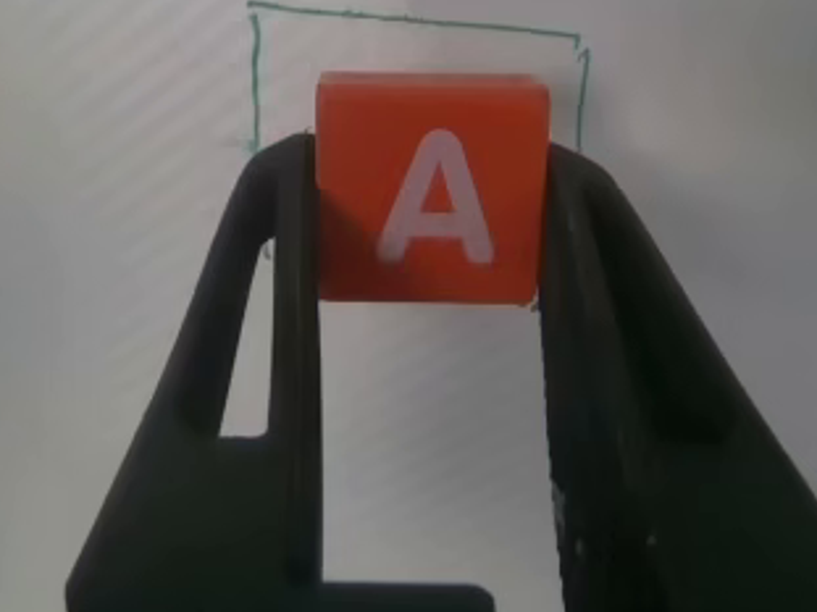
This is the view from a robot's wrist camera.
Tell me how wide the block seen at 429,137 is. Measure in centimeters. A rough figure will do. 3
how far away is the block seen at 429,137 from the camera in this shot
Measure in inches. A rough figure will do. 4
